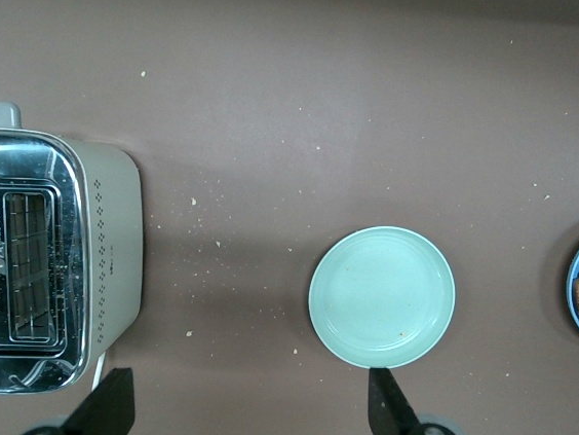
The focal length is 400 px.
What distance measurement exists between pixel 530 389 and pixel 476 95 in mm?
430

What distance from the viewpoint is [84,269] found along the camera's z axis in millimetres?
357

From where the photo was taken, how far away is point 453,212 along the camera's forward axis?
21.74 inches

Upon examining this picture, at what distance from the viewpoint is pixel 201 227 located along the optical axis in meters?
0.536

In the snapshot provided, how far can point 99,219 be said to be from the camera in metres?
0.378

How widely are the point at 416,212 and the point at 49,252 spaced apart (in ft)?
1.442

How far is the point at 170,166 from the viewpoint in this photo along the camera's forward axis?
1.726ft

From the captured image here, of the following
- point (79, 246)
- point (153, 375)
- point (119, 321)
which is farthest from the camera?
point (153, 375)

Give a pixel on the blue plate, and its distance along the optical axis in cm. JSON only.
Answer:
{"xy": [571, 275], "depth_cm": 55.0}

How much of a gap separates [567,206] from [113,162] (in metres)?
0.596

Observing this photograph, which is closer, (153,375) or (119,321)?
(119,321)

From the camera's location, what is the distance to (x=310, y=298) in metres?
0.532

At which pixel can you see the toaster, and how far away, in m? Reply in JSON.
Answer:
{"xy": [101, 252], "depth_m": 0.384}

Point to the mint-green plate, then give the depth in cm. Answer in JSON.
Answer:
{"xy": [383, 295], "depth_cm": 55.4}

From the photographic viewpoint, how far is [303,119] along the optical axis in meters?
0.529

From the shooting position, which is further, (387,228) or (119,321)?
(387,228)

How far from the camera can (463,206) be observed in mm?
552

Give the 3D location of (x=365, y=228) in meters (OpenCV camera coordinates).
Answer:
(0.104, 0.016, 0.546)

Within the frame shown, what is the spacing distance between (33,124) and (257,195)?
30.8cm

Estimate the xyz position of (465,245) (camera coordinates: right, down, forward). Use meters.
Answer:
(0.245, 0.039, 0.558)
